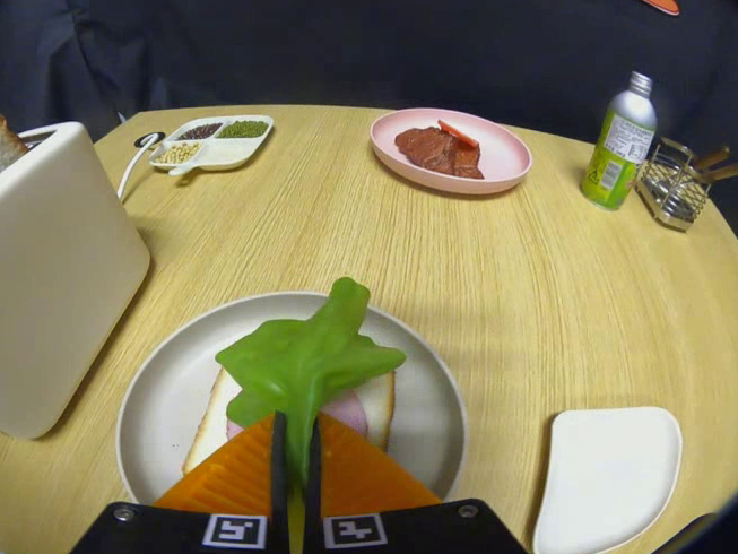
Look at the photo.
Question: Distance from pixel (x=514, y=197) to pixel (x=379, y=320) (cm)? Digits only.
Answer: 27.2

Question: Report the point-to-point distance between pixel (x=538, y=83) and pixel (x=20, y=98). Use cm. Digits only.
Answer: 111.8

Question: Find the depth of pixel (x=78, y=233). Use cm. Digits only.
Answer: 17.7

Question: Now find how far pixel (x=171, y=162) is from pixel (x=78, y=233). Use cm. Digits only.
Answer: 27.2

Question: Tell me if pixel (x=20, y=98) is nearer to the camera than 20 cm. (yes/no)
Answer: no

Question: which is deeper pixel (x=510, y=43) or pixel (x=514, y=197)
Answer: pixel (x=510, y=43)

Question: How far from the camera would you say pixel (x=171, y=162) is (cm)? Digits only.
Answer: 40.1

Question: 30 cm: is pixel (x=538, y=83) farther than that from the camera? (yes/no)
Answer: yes

